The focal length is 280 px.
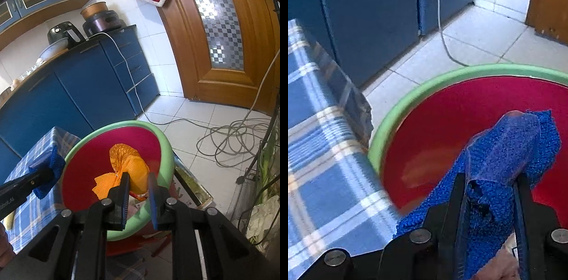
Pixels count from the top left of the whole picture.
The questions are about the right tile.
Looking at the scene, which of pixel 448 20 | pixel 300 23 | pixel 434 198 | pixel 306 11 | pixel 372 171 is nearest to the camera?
pixel 434 198

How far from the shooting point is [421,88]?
253 millimetres

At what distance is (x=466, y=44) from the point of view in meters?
1.097

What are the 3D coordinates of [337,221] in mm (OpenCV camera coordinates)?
(-59, 51, 169)

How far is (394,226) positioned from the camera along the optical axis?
165mm

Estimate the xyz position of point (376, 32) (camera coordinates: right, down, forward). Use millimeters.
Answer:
(-180, -340, 859)

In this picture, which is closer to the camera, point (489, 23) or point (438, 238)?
point (438, 238)

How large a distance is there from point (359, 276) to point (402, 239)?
1.7 cm

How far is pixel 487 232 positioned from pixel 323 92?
7.39 inches

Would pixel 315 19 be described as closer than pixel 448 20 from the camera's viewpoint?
Yes

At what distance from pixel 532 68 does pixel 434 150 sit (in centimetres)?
13.7

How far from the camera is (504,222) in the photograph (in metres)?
0.097

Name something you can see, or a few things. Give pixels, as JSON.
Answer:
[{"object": "crumpled blue mesh scrap", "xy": [507, 148]}]

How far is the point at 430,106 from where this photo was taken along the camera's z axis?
0.267 metres

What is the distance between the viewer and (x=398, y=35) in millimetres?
972

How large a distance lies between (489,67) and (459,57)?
82.4cm

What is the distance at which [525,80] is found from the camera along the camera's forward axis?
27.6cm

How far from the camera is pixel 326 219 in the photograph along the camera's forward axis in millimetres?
170
